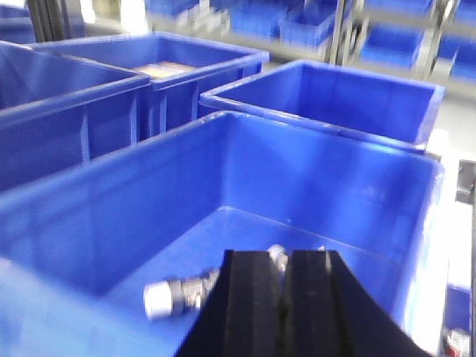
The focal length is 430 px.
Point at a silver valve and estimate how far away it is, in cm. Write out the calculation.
Location: (180, 296)
Edges: (179, 279), (186, 312)
Apparent size = √((186 − 179)² + (312 − 279)²) = 34 px
Actual size ≈ 3.4 cm
Distance = focal length × actual size ÷ apparent size = 430 × 3.4 ÷ 34 = 43.0 cm
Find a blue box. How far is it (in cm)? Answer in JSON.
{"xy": [307, 169], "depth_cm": 63.2}
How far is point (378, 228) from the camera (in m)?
0.618
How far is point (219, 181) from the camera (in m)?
0.662
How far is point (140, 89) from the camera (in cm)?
67.4
